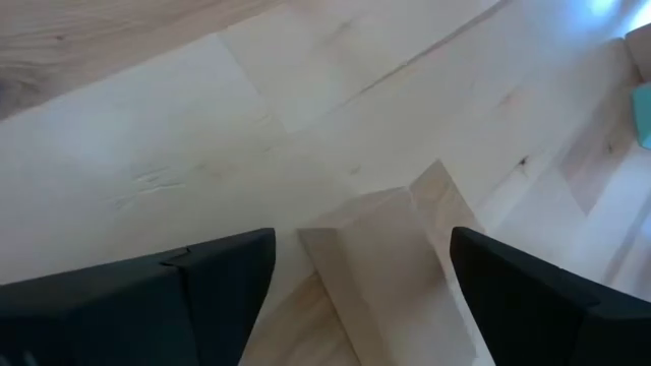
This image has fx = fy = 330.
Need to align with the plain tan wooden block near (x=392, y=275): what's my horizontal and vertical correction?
right by 1.0 cm, down by 0.5 cm

